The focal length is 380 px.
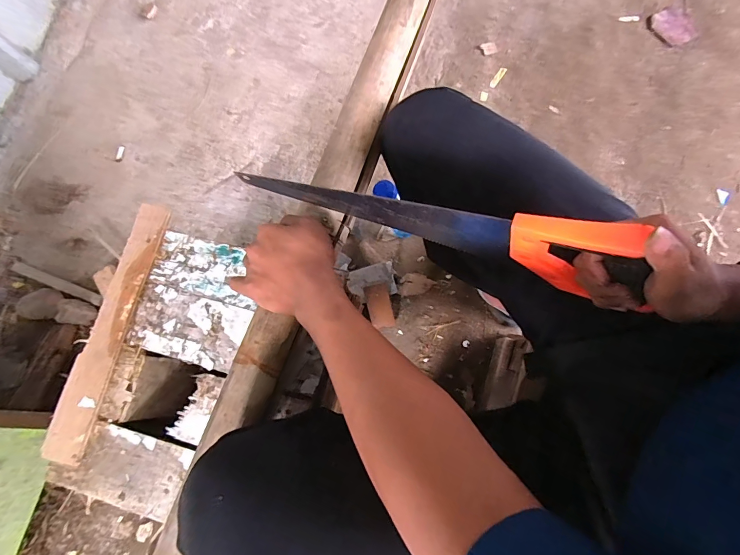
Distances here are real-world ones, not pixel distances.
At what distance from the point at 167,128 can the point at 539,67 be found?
95.0 centimetres

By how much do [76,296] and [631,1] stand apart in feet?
5.224

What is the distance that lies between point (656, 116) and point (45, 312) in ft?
4.948

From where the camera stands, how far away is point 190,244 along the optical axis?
1.657ft

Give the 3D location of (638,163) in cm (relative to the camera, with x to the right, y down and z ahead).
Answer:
(62.9, -26.7, 88.5)

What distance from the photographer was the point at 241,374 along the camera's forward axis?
400 millimetres

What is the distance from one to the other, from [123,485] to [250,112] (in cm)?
82.7

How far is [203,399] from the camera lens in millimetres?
461

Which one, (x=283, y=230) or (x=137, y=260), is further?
(x=137, y=260)

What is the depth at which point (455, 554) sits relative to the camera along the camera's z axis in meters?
0.206

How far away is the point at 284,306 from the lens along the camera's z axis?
0.390 metres

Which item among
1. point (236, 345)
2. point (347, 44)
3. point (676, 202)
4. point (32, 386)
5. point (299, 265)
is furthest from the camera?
point (347, 44)

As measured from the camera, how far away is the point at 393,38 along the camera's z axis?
18.86 inches

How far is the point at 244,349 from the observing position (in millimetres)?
408

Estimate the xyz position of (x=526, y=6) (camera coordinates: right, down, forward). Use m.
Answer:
(0.417, -0.722, 1.006)

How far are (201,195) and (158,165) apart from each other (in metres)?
0.141

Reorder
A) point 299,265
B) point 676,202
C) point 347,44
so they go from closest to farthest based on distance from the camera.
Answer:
point 299,265
point 676,202
point 347,44

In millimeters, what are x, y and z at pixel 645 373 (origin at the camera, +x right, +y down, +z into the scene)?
(252, 88, 346)

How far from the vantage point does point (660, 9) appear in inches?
40.00

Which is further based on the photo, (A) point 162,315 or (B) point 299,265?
(A) point 162,315

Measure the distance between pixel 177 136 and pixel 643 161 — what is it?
112.5cm

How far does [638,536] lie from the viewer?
0.783 ft

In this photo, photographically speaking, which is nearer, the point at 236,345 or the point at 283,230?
the point at 283,230
